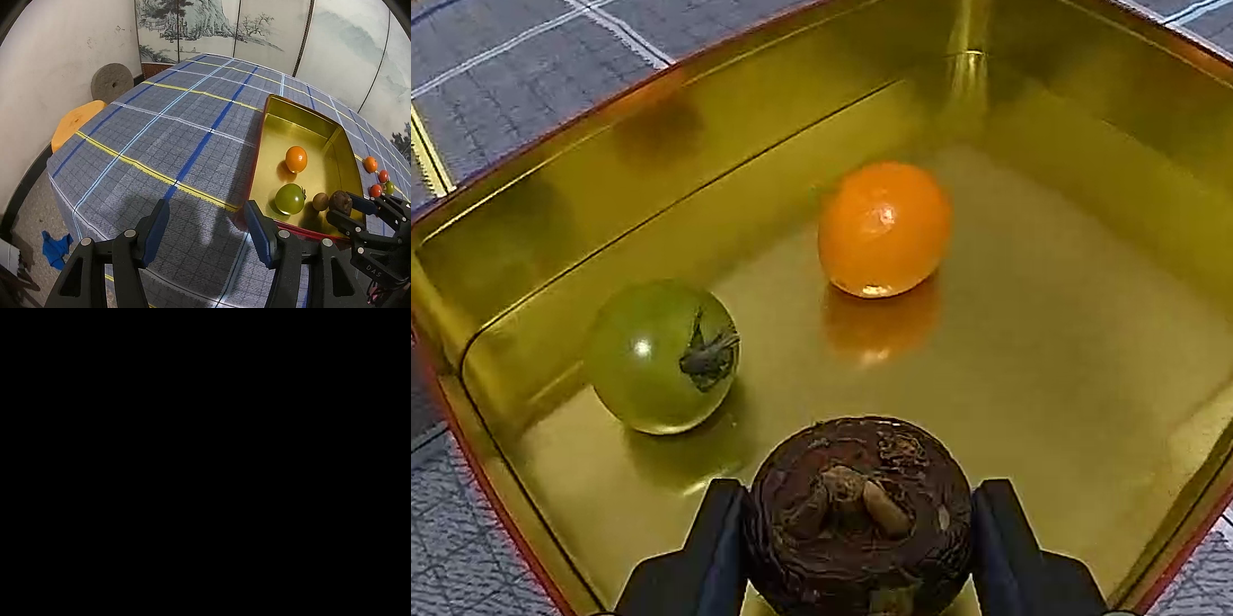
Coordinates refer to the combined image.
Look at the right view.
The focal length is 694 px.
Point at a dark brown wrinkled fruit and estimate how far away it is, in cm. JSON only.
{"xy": [857, 524], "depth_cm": 10.3}
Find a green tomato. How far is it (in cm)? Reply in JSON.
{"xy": [660, 355], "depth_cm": 14.6}
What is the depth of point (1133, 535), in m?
0.150
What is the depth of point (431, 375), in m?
0.122
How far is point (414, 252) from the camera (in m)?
0.148
